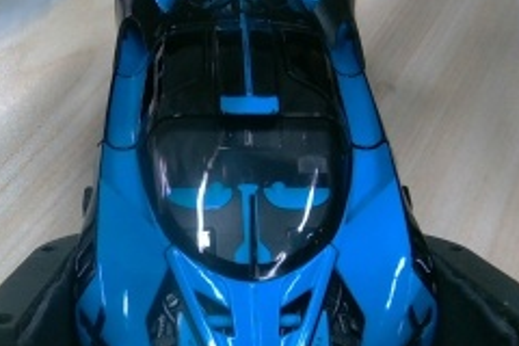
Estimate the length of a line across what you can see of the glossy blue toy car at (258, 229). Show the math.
Real span ≈ 6.3 cm
Opposite edges: (85, 229), (416, 229)
Span in the image = 416 − 85 = 331 px
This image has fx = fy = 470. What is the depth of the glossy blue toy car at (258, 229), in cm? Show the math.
Depth = focal length × real span ÷ span in the image = 470 × 6.3 ÷ 331 = 8.9 cm
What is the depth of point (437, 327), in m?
0.083
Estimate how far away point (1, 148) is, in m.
0.131
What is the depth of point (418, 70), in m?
0.150
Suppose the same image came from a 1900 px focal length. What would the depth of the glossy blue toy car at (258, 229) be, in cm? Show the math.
Depth = focal length × real span ÷ span in the image = 1900 × 6.3 ÷ 331 = 36.2 cm
